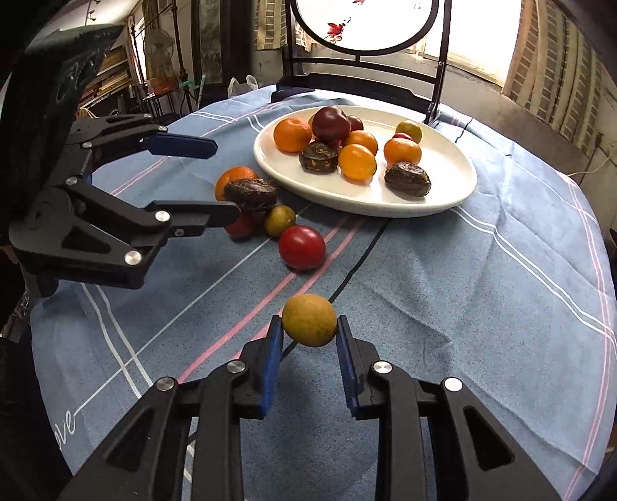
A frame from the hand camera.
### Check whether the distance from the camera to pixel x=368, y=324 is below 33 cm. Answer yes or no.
yes

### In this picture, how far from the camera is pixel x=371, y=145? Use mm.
around 224 mm

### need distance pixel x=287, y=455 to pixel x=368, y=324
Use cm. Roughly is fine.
around 9 cm

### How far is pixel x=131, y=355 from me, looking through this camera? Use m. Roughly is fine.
around 0.12 m

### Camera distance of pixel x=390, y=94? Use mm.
around 360 mm

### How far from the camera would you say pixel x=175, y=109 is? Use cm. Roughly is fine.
around 218 cm

